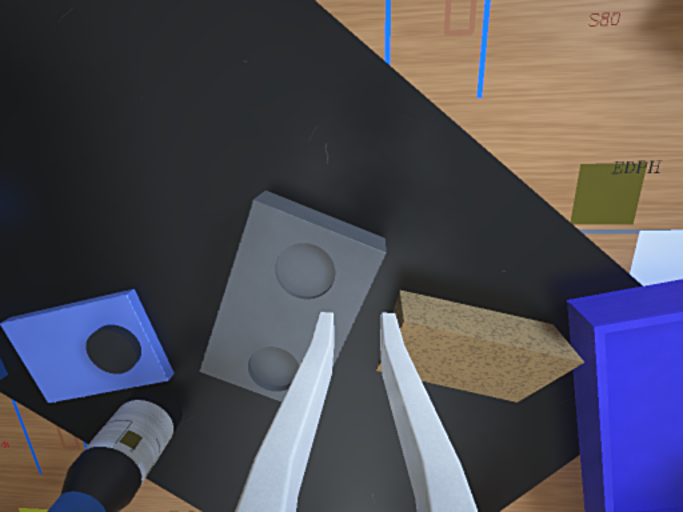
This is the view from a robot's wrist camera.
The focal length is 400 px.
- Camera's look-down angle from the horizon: 69 deg
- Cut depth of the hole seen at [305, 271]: 0.3 cm
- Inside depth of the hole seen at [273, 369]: 0.6 cm
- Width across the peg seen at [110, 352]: 3.5 cm
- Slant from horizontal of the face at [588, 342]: 89 deg
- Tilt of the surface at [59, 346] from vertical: 90 deg
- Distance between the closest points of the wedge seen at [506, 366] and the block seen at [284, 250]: 2.3 cm
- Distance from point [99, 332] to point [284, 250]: 14.7 cm
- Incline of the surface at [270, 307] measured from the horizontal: 0 deg
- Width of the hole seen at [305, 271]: 3.5 cm
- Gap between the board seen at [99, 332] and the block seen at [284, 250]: 3.8 cm
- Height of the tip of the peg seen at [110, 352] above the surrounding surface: 0.7 cm
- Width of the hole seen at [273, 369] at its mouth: 3.4 cm
